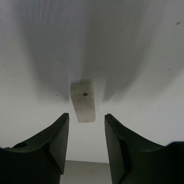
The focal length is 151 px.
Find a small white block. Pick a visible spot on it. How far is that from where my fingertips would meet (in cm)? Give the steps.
Where the fingertips would meet: pixel (86, 115), depth ≈ 14.9 cm
Small white block: pixel (83, 101), depth ≈ 14.2 cm
Ahead = object depth − fingertip depth = 14.2 − 14.9 = -0.7 cm
Right of the fingertips ≈ -0.3 cm
Down from the fingertips ≈ -1.4 cm
Distance = √(ahead² + right² + down²) = √((-0.7)² + (-0.3)² + (-1.4)²) = 1.6 cm
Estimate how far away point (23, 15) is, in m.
0.091
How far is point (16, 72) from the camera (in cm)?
12.7
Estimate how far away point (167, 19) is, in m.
0.093
